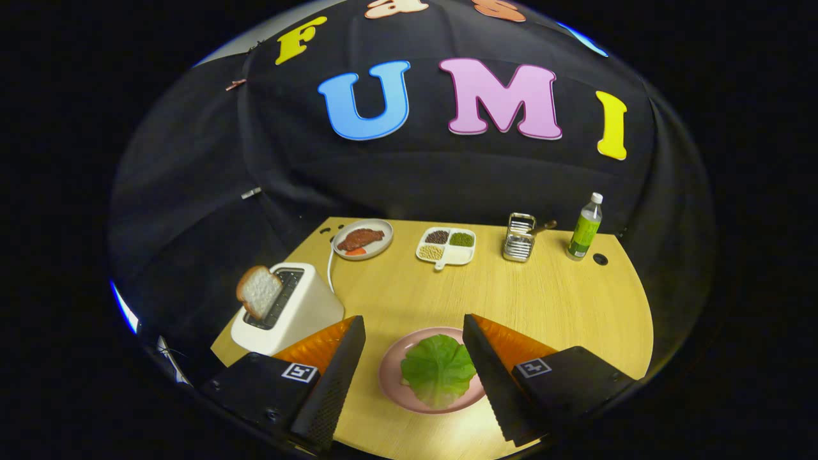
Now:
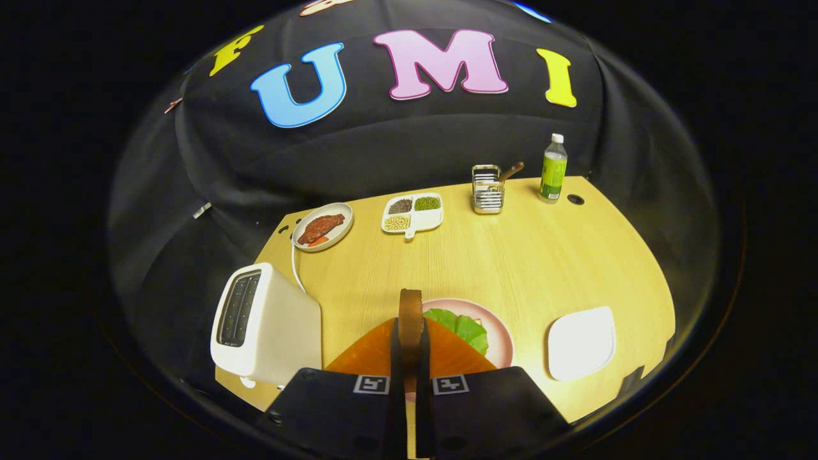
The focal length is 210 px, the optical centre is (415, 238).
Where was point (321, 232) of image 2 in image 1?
[360, 243]
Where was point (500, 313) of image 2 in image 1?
hidden
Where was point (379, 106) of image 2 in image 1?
[437, 136]
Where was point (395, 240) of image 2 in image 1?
[425, 267]
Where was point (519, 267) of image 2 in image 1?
[525, 314]
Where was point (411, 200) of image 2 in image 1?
[448, 233]
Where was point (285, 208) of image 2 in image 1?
[330, 211]
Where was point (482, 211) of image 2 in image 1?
[509, 258]
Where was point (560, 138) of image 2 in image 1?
[599, 198]
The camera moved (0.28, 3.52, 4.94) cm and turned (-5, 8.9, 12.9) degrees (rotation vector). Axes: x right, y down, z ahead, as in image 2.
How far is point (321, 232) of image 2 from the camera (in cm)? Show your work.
Match in image 1: (360, 243)
Lens distortion: small
Corrected for the turn = (360, 243) rotated by (5, -8.9, -12.9) degrees = (324, 241)
Shift in y = 241 - 232 = 9 px, too small to triangulate
Estimated depth ≈ 55.0 cm
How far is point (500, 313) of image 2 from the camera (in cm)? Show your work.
Match in image 1: hidden, so can't triangulate
Estimated depth ≈ 29.7 cm
